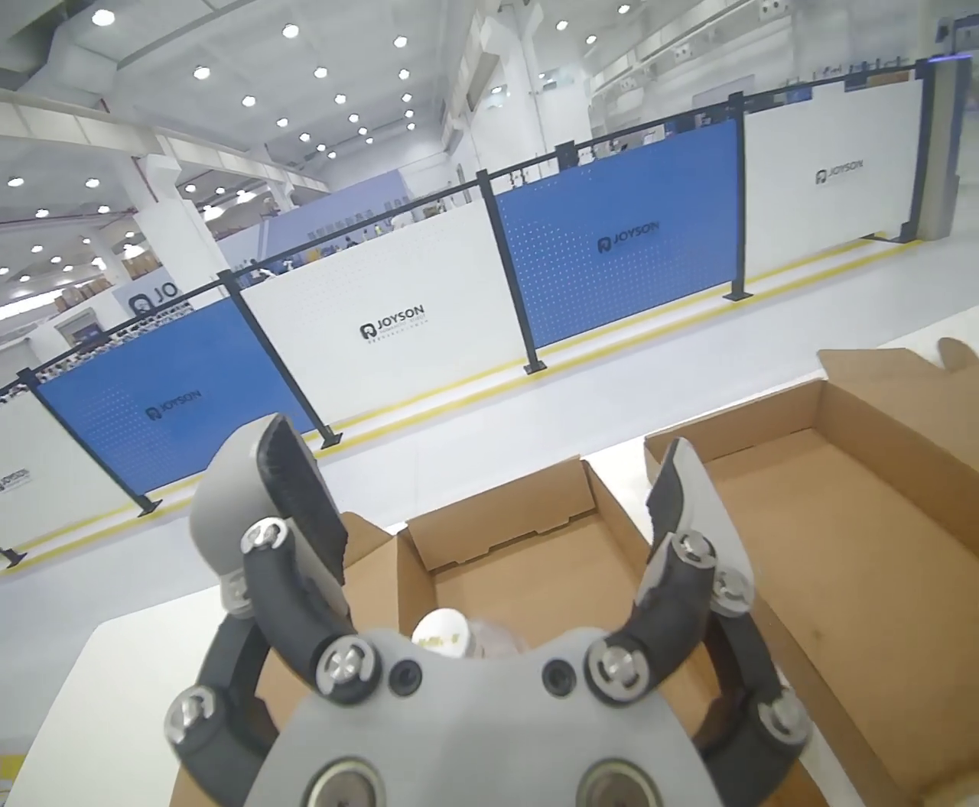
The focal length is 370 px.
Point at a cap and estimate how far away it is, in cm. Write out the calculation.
Location: (443, 631)
Opposite edges: (420, 621), (475, 642)
Apparent size = √((475 − 420)² + (642 − 621)²) = 59 px
Physical size ≈ 2.8 cm
Depth = focal length × physical size / apparent size = 370 × 2.8 / 59 = 17.6 cm
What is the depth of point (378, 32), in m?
3.294
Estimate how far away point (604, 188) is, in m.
1.997
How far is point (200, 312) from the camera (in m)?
2.014
